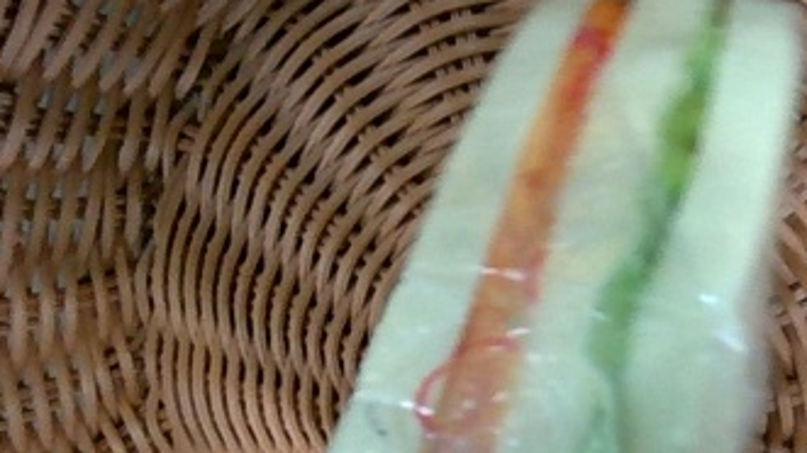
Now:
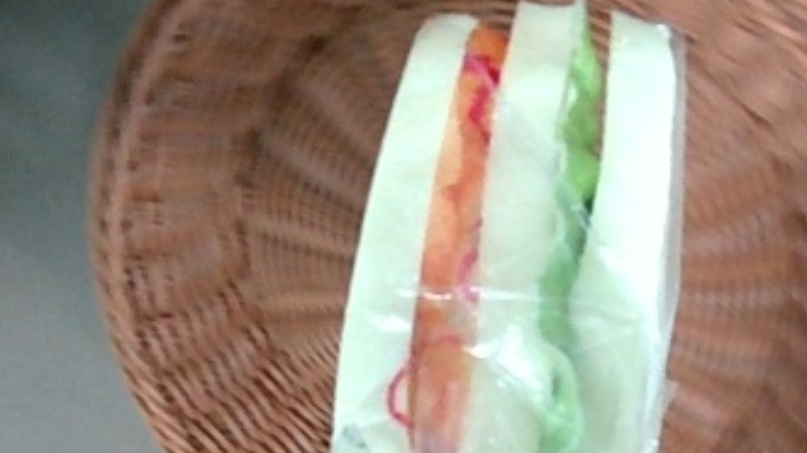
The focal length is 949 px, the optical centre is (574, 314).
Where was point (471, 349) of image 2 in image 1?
moved
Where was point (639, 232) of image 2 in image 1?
moved
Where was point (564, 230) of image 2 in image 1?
moved
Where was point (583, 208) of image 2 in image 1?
moved
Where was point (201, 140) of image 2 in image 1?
[125, 12]
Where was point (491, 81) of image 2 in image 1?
moved
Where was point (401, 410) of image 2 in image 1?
moved
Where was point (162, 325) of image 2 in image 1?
out of view
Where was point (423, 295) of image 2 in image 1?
moved
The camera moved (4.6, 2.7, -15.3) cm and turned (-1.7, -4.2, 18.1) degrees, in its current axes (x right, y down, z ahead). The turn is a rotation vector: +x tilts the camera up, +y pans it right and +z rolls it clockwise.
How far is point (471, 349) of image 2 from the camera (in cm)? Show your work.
In image 1: it moved, so can't triangulate
Depth by eye ≈ 12.9 cm
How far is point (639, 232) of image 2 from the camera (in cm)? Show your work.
In image 1: it moved, so can't triangulate
Depth by eye ≈ 14.2 cm
